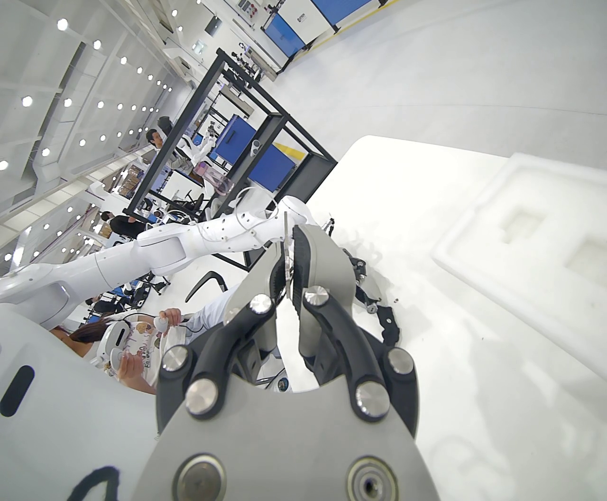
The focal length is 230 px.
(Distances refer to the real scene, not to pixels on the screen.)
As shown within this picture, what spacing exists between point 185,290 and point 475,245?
3.80 m

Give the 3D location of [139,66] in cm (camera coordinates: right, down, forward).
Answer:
(-356.2, -396.1, 480.2)

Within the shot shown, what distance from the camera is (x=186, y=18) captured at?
16.532 ft

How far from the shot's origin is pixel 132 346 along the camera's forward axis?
31.23 inches

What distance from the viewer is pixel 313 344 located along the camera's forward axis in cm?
8.7

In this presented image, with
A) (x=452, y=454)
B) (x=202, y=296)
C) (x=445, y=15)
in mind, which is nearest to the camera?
(x=452, y=454)

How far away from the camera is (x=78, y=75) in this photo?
335.4cm

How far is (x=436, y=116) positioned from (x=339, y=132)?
3.260 feet

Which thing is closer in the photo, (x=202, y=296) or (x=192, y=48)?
(x=202, y=296)

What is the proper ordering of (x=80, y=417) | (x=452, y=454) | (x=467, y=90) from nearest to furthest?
(x=452, y=454) < (x=80, y=417) < (x=467, y=90)

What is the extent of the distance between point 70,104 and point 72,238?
2.96 m

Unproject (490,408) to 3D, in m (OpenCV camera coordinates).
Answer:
(0.239, 0.207, 0.247)

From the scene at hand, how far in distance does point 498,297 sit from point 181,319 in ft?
3.90

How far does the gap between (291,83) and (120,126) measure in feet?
14.14

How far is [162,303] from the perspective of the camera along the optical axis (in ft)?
13.12

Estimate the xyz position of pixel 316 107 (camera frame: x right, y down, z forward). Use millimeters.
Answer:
(279, -1806, 3010)

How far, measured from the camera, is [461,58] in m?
1.39

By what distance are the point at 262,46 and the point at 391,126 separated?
5.22 metres

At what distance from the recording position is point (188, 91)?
18.473ft

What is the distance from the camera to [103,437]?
30.4 centimetres

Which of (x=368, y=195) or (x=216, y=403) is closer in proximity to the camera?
(x=216, y=403)

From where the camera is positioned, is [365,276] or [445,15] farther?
[445,15]

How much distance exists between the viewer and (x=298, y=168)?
1.52m
